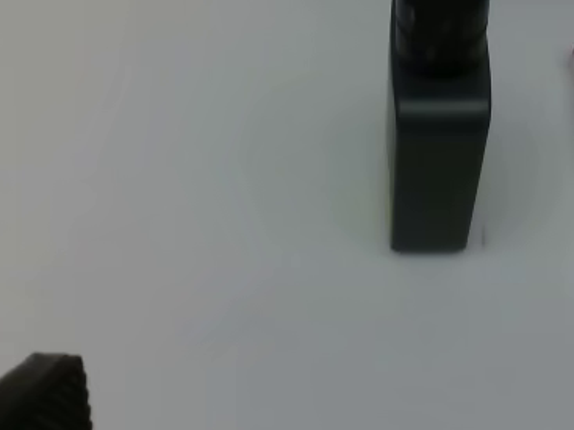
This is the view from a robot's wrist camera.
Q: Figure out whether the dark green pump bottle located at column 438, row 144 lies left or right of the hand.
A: right
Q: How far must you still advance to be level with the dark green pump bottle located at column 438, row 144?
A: about 21.1 cm
